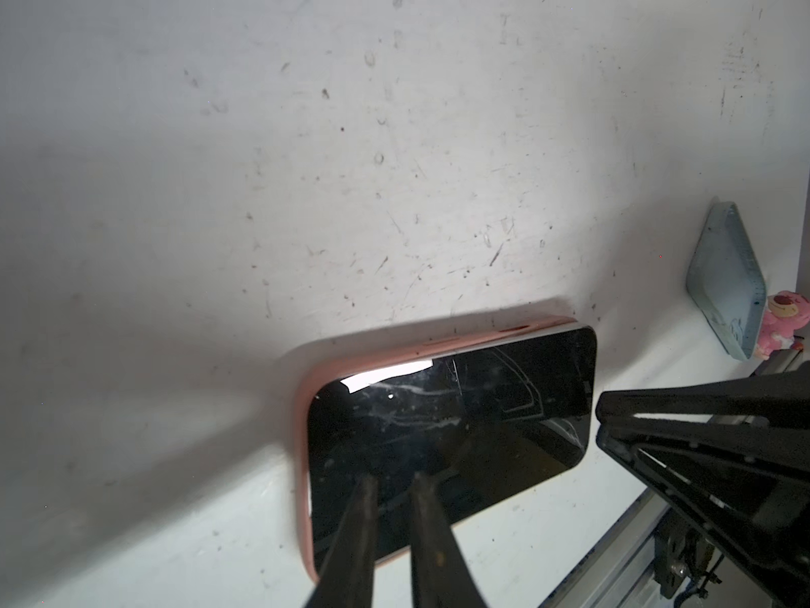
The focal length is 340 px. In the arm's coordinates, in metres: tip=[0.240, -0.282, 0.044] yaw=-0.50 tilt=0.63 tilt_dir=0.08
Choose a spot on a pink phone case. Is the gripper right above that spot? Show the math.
Pink phone case: at (349, 366)
Going straight down, the gripper lands at: (350, 449)
Gap right in the image ≈ 0.003 m
Gap up in the image ≈ 0.026 m
Image right, in the arm's axes = (cos(yaw), sin(yaw)) = (cos(-0.50), sin(-0.50)) = (0.878, -0.479)
Image up, in the arm's axes = (-sin(yaw), cos(yaw)) = (0.479, 0.878)
Move = gap right · image right + gap up · image up = 0.003 · (0.878, -0.479) + 0.026 · (0.479, 0.878) = (0.015, 0.021) m
Goal = tip + move = (0.240, -0.282) + (0.015, 0.021) = (0.255, -0.261) m
Distance to move = √(0.015² + 0.021²) = 0.026 m
Lined up (within 0.02 m)? 0.026 ≥ 0.02, so no
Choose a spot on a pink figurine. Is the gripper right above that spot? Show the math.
Pink figurine: at (791, 311)
Going straight down, the gripper lands at: (350, 449)
Gap right in the image ≈ 0.445 m
Gap up in the image ≈ 0.006 m
Image right, in the arm's axes = (cos(yaw), sin(yaw)) = (cos(-0.50), sin(-0.50)) = (0.878, -0.479)
Image up, in the arm's axes = (-sin(yaw), cos(yaw)) = (0.479, 0.878)
Move = gap right · image right + gap up · image up = 0.445 · (0.878, -0.479) + 0.006 · (0.479, 0.878) = (0.394, -0.208) m
Goal = tip + move = (0.240, -0.282) + (0.394, -0.208) = (0.634, -0.490) m
Distance to move = √(0.394² + (-0.208)²) = 0.446 m
Lined up (within 0.02 m)? 0.446 ≥ 0.02, so no
